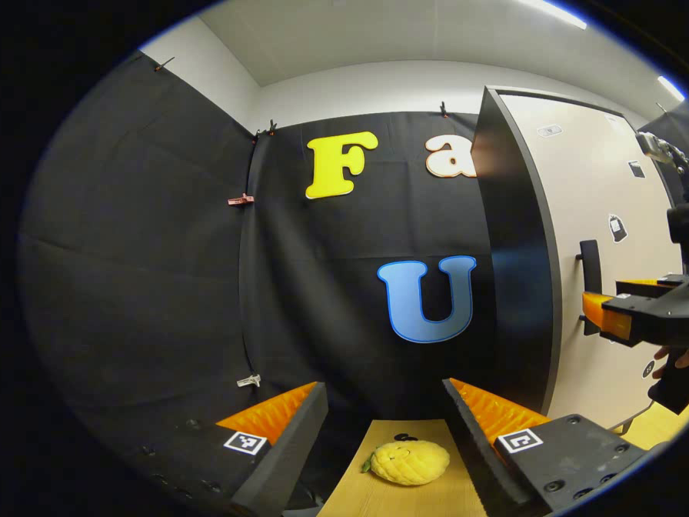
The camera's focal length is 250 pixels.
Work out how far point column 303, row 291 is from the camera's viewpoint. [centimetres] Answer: Roughly 78.3cm
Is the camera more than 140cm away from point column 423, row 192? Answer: Nope
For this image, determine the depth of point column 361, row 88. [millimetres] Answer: Roughly 896mm
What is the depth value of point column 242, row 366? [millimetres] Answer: Roughly 696mm
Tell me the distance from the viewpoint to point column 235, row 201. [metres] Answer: Roughly 0.776m
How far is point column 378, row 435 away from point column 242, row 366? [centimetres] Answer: Roughly 51.5cm
